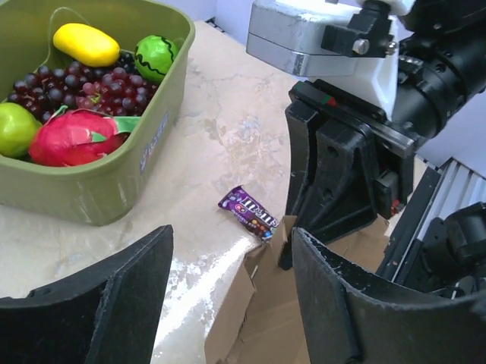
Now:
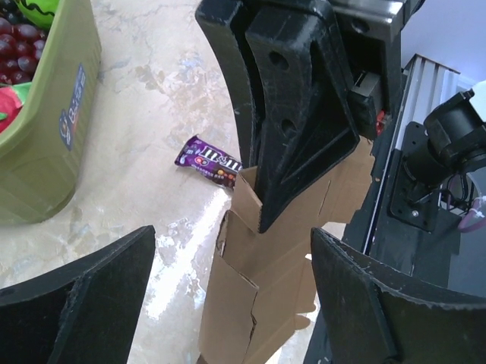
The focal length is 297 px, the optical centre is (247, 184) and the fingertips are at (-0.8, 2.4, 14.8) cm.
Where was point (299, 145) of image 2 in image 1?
[332, 209]
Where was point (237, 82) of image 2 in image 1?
[300, 156]
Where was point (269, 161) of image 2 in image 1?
[307, 215]
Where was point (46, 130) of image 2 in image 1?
[133, 157]
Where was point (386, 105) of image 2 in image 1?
[400, 196]
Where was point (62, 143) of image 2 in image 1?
[138, 168]
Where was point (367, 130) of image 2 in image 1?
[384, 211]
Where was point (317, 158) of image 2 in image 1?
[341, 222]
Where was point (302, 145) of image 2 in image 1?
[334, 209]
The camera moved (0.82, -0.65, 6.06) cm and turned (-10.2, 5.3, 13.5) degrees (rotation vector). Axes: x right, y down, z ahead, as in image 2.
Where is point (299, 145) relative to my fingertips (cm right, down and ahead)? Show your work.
In image 1: (332, 209)
Lens distortion: small
Corrected for the turn = (332, 209) rotated by (10.2, -5.3, -13.5) degrees = (301, 139)
Shift in y = 139 − 145 = -6 px, too small to triangulate
Estimated depth ≈ 15.0 cm
Right of the camera = (x − centre x) × depth ÷ focal length = (299 − 247) × 15.0 ÷ 297 = 2.6 cm
Down from the camera = (y − centre y) × depth ÷ focal length = (145 − 184) × 15.0 ÷ 297 = -2.0 cm
Offset = (right, down, depth) − fingertips = (2.6, -2.0, 15.0) − (-0.8, 2.4, 14.8) = (3.4, -4.4, 0.2) cm
Would closing now pinch that exact spot? no
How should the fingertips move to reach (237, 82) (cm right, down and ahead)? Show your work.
In image 1: (300, 156)
Lens distortion: too large to triangulate
Estimated depth ≈ 13.0 cm
Right of the camera = (x − centre x) × depth ÷ focal length = (237 − 247) × 13.0 ÷ 297 = -0.4 cm
Down from the camera = (y − centre y) × depth ÷ focal length = (82 − 184) × 13.0 ÷ 297 = -4.5 cm
Offset = (right, down, depth) − fingertips = (-0.4, -4.5, 13.0) − (-0.8, 2.4, 14.8) = (0.4, -6.9, -1.8) cm
Would closing now pinch that exact spot? no
